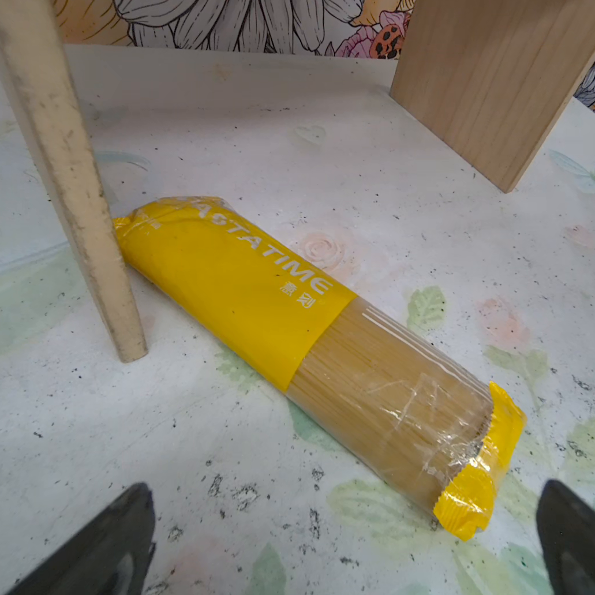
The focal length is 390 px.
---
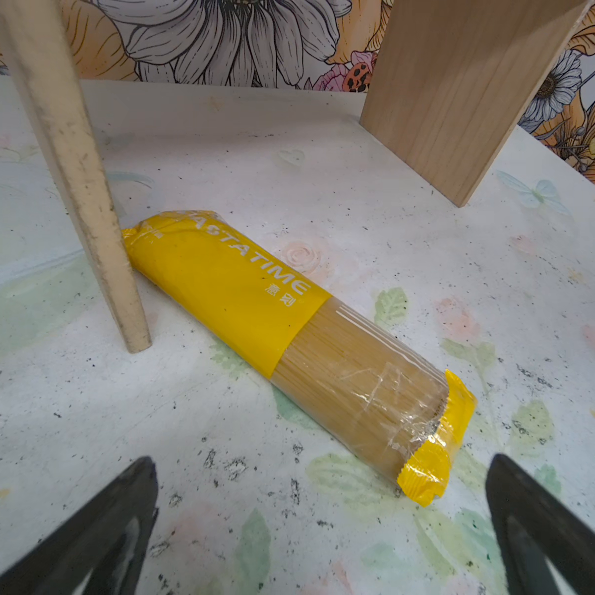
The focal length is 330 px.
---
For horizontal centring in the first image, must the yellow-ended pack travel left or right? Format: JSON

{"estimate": "left"}

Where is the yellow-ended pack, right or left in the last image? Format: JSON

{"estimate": "right"}

